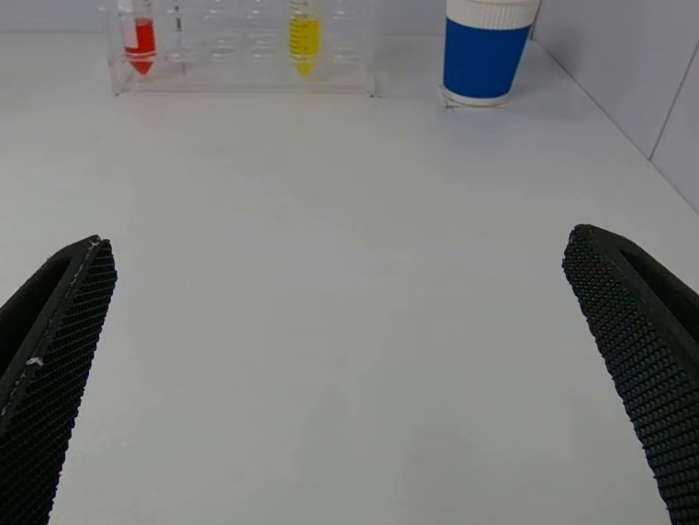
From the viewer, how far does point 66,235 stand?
1.168ft

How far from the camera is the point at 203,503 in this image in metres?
0.224

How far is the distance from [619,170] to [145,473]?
1.275ft

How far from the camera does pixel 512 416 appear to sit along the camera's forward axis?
27.0 centimetres

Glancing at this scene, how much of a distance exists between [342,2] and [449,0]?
0.157m

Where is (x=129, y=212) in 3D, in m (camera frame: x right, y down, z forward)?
(-0.143, -0.032, 0.378)

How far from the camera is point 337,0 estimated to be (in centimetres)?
66.1

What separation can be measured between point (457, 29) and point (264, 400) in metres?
0.368

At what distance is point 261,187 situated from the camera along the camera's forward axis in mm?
412

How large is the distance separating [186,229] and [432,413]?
192mm

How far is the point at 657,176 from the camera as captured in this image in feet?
1.485

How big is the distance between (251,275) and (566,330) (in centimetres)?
16.9

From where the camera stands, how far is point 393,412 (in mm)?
267

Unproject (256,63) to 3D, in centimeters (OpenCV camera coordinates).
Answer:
(-8.4, -17.8, 53.5)

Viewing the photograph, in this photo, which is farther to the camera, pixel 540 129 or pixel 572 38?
pixel 572 38

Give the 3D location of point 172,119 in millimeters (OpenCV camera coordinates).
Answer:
(-149, -120, 491)

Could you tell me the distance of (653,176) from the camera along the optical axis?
0.455m

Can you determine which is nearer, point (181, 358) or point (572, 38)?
point (181, 358)

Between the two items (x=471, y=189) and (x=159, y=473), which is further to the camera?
(x=471, y=189)

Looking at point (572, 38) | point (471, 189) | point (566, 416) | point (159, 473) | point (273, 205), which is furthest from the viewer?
point (572, 38)

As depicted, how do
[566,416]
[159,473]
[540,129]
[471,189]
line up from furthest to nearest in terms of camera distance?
[540,129]
[471,189]
[566,416]
[159,473]

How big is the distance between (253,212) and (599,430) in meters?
0.233

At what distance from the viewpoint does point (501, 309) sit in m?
0.326
